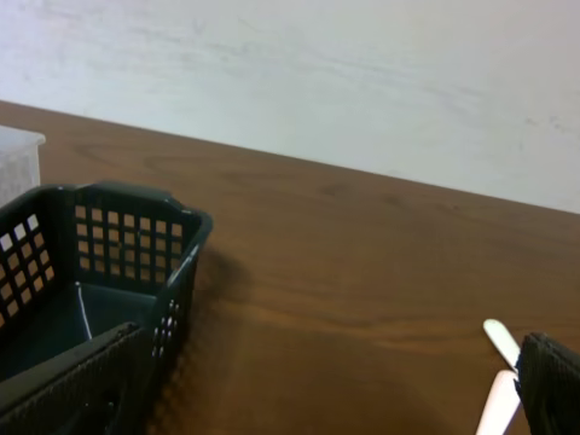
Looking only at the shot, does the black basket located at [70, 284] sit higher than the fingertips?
Yes.
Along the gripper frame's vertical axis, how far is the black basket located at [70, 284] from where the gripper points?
10.6 cm down.
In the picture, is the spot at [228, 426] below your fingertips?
Yes.
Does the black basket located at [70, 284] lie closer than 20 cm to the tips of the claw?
No.
